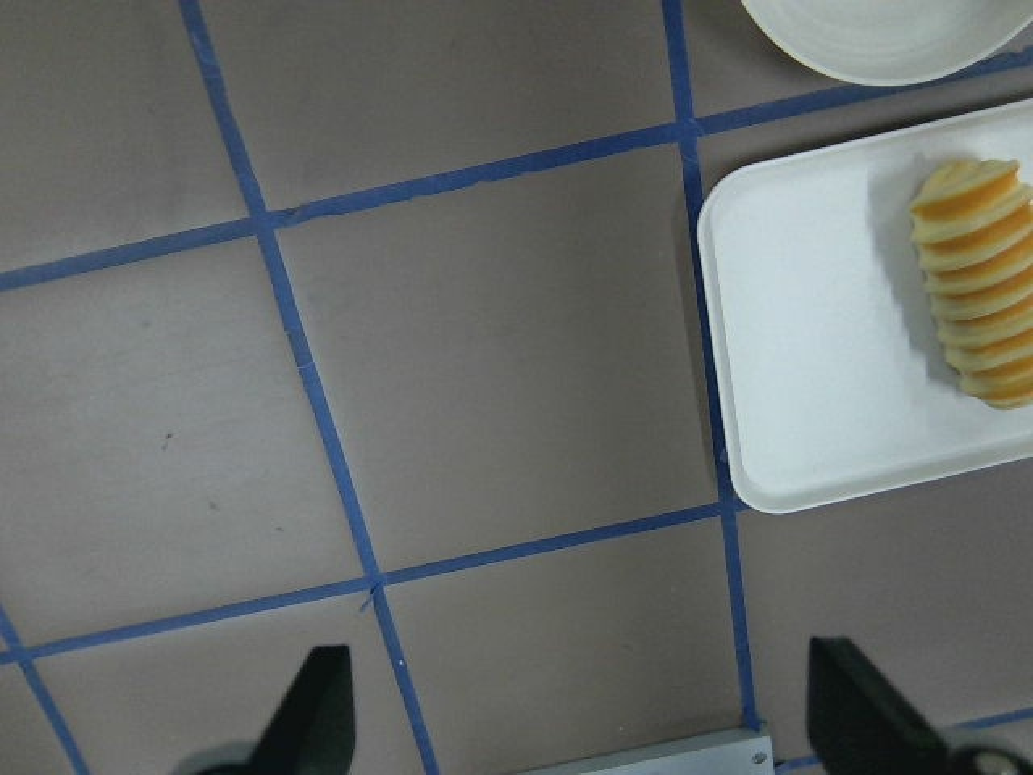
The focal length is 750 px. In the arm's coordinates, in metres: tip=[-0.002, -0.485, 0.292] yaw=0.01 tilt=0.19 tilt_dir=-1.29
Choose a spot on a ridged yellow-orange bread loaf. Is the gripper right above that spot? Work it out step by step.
Ridged yellow-orange bread loaf: at (970, 210)
Where the gripper would land: (513, 340)
Offset right in the image ≈ 0.242 m
Offset up in the image ≈ 0.072 m
Image right, in the arm's axes = (cos(yaw), sin(yaw)) = (cos(0.01), sin(0.01)) = (1.000, 0.010)
Image up, in the arm's axes = (-sin(yaw), cos(yaw)) = (-0.010, 1.000)
Move = offset right * image right + offset up * image up = 0.242 * (1.000, 0.010) + 0.072 * (-0.010, 1.000) = (0.241, 0.074) m
Goal = tip + move = (-0.002, -0.485) + (0.241, 0.074) = (0.239, -0.411) m
Distance to move = sqrt(0.241^2 + 0.074^2) = 0.252 m
Lined up (within 0.02 m)? 0.252 >= 0.02, so no
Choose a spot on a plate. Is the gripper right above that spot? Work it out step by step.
Plate: at (844, 404)
Where the gripper would land: (513, 340)
Offset right in the image ≈ 0.207 m
Offset up in the image ≈ -0.049 m
Image right, in the arm's axes = (cos(yaw), sin(yaw)) = (cos(0.01), sin(0.01)) = (1.000, 0.010)
Image up, in the arm's axes = (-sin(yaw), cos(yaw)) = (-0.010, 1.000)
Move = offset right * image right + offset up * image up = 0.207 * (1.000, 0.010) + (-0.049) * (-0.010, 1.000) = (0.207, -0.047) m
Goal = tip + move = (-0.002, -0.485) + (0.207, -0.047) = (0.205, -0.532) m
Distance to move = sqrt(0.207^2 + (-0.047)^2) = 0.212 m
Lined up (within 0.02 m)? 0.212 >= 0.02, so no
